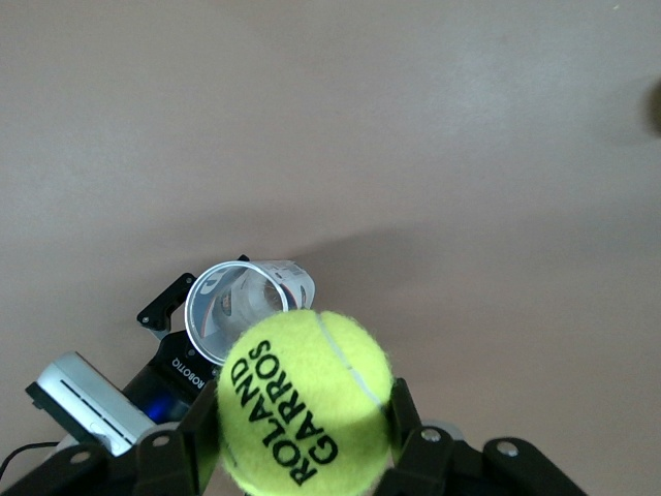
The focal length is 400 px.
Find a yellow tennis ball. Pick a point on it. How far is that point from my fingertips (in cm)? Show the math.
Where the fingertips would meet: pixel (306, 395), depth ≈ 16.4 cm
Yellow tennis ball: pixel (307, 412), depth ≈ 12.0 cm
Ahead = object depth - fingertip depth = 12.0 - 16.4 = -4.4 cm
Right of the fingertips ≈ 0.3 cm
Down from the fingertips ≈ -1.1 cm
Distance = √(ahead² + right² + down²) = √((-4.4)² + 0.3² + (-1.1)²) = 4.5 cm
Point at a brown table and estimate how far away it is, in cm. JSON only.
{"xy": [413, 135], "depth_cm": 44.6}
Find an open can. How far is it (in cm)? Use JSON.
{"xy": [240, 306], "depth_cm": 36.5}
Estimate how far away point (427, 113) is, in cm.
44.0
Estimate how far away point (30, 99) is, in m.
0.460
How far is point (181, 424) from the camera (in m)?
0.122
